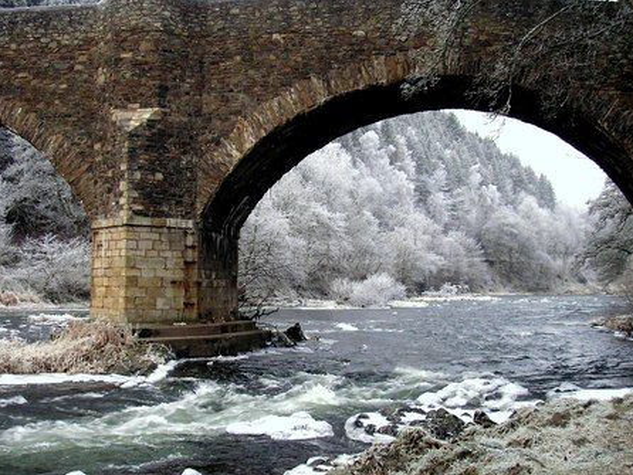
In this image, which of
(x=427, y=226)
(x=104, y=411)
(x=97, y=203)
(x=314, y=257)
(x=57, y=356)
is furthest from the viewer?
(x=427, y=226)

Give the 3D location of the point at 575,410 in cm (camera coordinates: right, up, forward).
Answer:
(194, -130, 567)

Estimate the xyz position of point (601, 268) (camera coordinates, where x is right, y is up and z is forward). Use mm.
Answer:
(10651, -1177, 28464)

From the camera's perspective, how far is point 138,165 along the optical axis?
1277 cm

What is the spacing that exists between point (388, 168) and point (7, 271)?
41.9 meters

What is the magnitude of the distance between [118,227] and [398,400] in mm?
6166

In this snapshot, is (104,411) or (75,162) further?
(75,162)

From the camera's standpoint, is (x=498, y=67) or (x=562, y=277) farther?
(x=562, y=277)

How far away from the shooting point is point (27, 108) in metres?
13.7

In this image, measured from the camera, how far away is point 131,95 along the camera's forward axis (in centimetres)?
1297

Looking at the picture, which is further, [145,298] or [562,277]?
[562,277]

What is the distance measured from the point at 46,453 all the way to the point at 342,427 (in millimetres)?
2775

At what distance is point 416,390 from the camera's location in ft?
32.4

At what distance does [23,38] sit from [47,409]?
26.6ft

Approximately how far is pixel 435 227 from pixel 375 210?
28.5ft

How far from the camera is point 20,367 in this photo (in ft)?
34.7

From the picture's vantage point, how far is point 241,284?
22.1m

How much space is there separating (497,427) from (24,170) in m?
45.6

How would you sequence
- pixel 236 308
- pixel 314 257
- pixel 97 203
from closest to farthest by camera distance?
pixel 97 203, pixel 236 308, pixel 314 257

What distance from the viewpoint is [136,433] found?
7.23 metres

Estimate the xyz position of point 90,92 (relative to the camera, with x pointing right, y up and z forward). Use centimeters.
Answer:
(-410, 262, 1341)

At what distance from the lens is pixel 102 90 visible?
1323cm

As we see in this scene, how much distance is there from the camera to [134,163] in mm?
12764
